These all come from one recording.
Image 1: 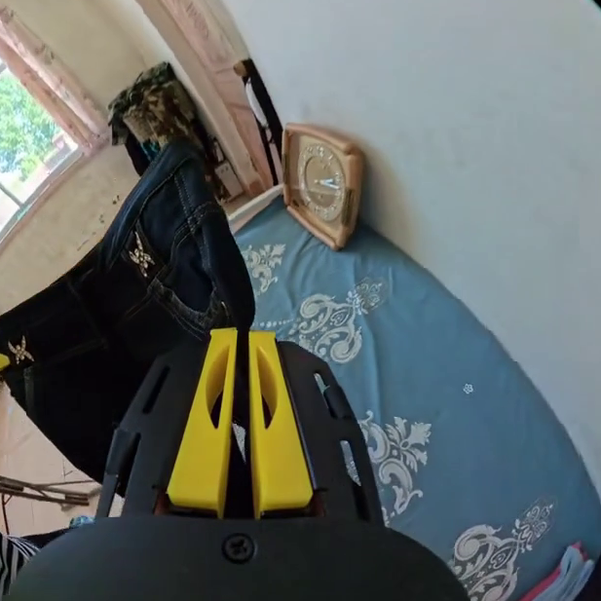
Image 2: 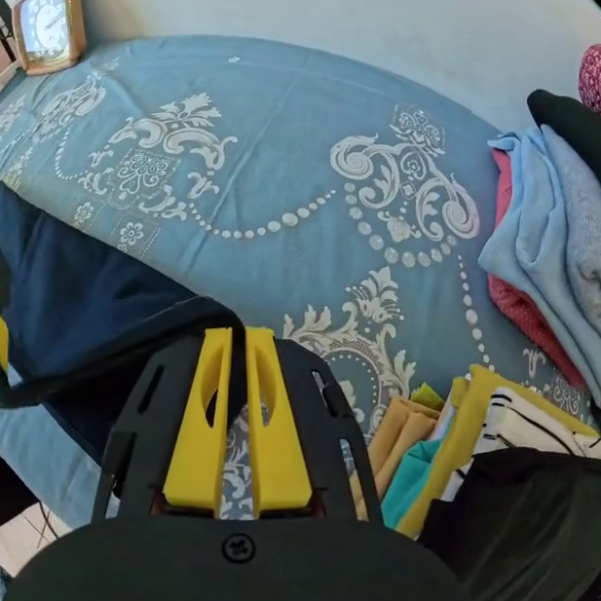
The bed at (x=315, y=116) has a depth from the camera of three hundred twenty millimetres.
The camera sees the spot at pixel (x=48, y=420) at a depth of one hundred seventy-nine millimetres.
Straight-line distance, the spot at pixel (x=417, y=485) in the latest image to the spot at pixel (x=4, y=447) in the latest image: four hundred eight millimetres.
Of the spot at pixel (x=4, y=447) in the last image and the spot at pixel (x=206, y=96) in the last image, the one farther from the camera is the spot at pixel (x=206, y=96) in the last image.
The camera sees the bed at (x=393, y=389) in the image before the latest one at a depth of five hundred twelve millimetres.
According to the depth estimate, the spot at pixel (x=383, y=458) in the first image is four hundred forty-three millimetres from the camera.
